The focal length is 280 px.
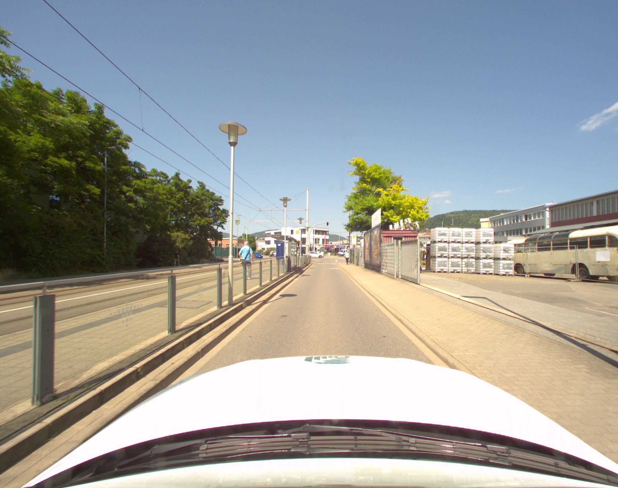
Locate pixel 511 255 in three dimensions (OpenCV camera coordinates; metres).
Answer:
(14.35, 0.79, 18.77)

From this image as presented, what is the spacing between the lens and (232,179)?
7095 mm

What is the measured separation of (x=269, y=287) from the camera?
419 inches

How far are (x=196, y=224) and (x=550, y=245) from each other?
3318cm

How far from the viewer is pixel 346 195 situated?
37.0 metres

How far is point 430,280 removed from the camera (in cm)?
1350

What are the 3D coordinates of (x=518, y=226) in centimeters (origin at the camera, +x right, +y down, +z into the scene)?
(5367, -445, 6805)

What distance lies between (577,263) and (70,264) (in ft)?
101

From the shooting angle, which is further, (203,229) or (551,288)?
(203,229)

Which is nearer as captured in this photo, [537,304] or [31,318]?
[31,318]

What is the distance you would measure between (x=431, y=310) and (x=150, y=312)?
640 cm

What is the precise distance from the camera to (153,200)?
2582 centimetres

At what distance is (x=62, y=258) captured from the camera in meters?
18.5

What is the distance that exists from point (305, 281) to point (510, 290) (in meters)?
9.45

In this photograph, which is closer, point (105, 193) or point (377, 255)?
point (377, 255)

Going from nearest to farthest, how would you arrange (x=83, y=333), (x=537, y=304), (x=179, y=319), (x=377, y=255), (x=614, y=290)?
(x=83, y=333) < (x=179, y=319) < (x=537, y=304) < (x=614, y=290) < (x=377, y=255)

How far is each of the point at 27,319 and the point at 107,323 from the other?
9.39ft

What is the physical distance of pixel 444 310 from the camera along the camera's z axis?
21.5 ft

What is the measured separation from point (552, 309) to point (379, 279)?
25.9 ft

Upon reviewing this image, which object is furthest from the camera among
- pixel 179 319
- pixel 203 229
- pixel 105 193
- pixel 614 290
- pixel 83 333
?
pixel 203 229

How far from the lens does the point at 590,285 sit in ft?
38.8

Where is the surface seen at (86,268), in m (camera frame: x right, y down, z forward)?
(-15.55, 1.70, 20.27)

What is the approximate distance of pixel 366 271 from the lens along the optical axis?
20397mm
